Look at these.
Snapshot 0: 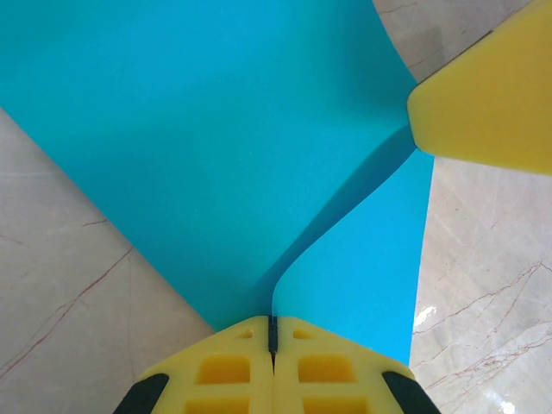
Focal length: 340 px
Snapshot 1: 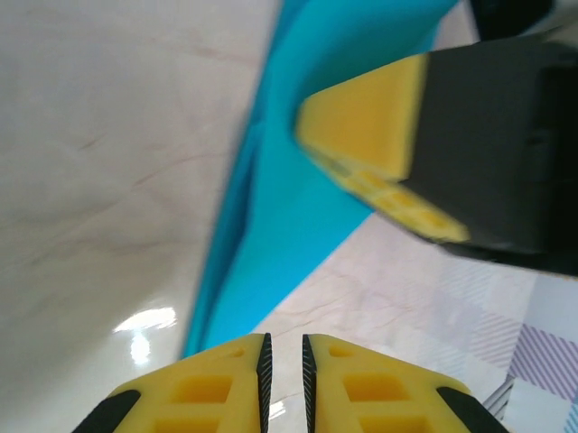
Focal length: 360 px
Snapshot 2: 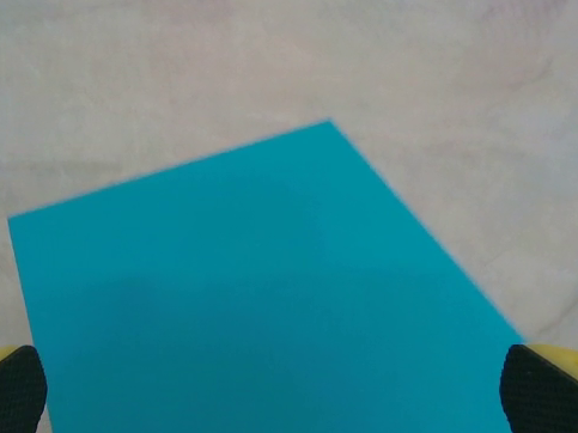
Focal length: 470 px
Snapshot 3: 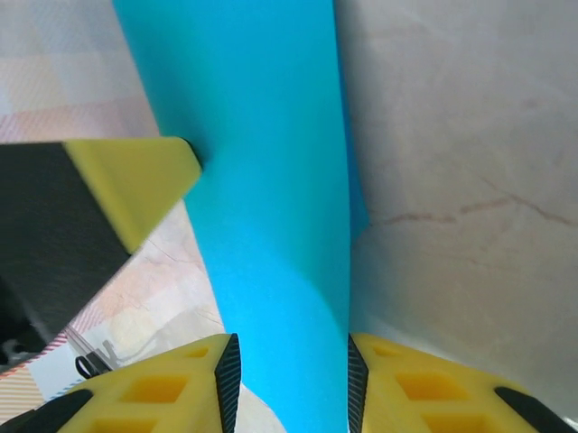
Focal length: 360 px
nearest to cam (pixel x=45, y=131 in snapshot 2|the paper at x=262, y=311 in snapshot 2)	The paper at x=262, y=311 in snapshot 2.
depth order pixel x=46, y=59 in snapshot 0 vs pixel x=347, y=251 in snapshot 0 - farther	Pixel x=347, y=251 in snapshot 0.
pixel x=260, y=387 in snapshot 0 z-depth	6 cm.
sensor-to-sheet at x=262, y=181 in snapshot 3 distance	11 cm.
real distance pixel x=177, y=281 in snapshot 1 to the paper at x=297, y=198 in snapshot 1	5 cm.
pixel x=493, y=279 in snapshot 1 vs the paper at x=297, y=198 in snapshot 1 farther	Pixel x=493, y=279 in snapshot 1.
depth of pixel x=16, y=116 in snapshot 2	27 cm.
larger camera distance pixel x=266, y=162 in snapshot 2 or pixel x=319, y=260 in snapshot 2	Pixel x=266, y=162 in snapshot 2.
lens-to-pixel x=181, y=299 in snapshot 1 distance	11 cm.
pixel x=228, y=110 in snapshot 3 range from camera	11 cm.
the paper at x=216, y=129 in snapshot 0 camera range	8 cm.
